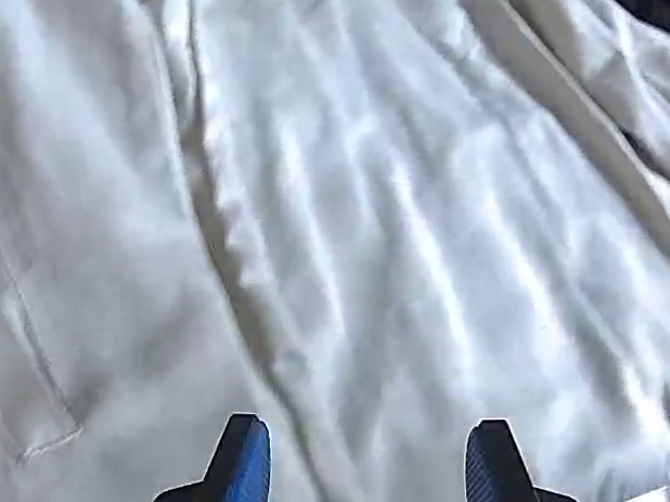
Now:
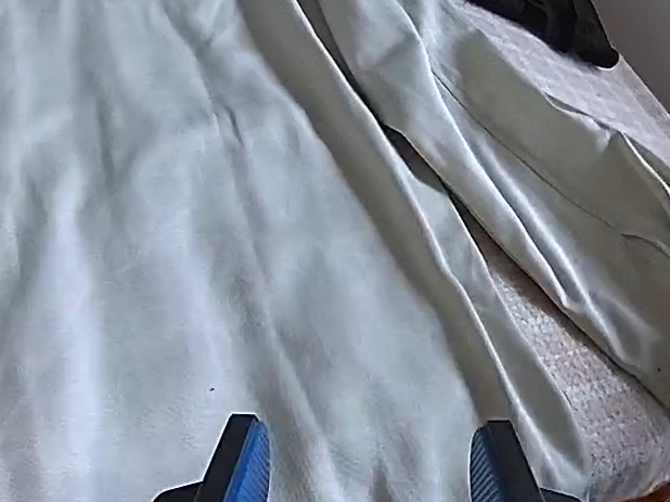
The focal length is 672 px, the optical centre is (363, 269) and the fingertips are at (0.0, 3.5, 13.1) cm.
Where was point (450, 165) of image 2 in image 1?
[669, 157]
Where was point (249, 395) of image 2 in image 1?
[567, 333]
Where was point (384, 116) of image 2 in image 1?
[615, 118]
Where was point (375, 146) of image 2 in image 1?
[616, 143]
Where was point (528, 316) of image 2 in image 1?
out of view
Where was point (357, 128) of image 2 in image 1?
[598, 128]
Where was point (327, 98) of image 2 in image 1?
[569, 104]
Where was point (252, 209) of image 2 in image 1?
[539, 193]
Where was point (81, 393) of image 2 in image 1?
[458, 329]
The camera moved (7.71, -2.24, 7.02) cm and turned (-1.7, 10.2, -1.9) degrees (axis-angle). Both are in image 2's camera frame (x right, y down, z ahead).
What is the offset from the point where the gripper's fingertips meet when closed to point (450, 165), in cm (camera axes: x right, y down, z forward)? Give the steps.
Match in image 1: (669, 157)
Lens distortion: too large to triangulate
Estimated depth: about 33.2 cm
Right of the camera = (x - centre x) * depth / focal length = (450 - 363) * 33.2 / 672 = 4.3 cm
Down from the camera = (y - centre y) * depth / focal length = (165 - 269) * 33.2 / 672 = -5.1 cm
From the fingertips = (right, down, depth) - fingertips = (4.3, -5.1, 33.2) - (0.0, 3.5, 13.1) = (4.3, -8.6, 20.1) cm
Between the fingers? no
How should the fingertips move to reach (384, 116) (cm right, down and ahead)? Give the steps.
Match in image 1: (615, 118)
Lens distortion: too large to triangulate
Estimated depth: about 33.6 cm
Right of the camera: about 1.0 cm
Down from the camera: about -7.8 cm
From the fingertips = (right, down, depth) - fingertips = (1.0, -7.8, 33.6) - (0.0, 3.5, 13.1) = (1.0, -11.3, 20.5) cm
Between the fingers? no
